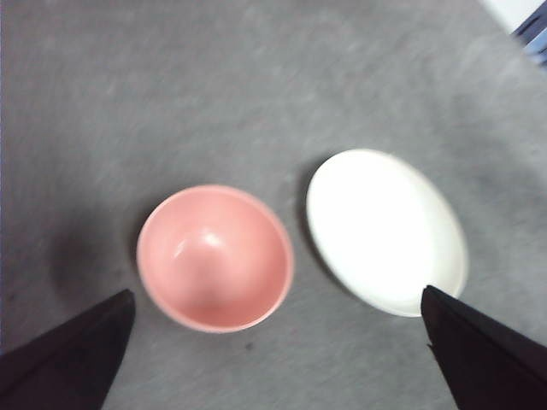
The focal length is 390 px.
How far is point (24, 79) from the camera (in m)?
0.37
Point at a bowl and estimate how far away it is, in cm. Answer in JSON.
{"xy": [215, 249], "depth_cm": 34.9}
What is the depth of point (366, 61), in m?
0.61
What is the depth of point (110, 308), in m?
0.11
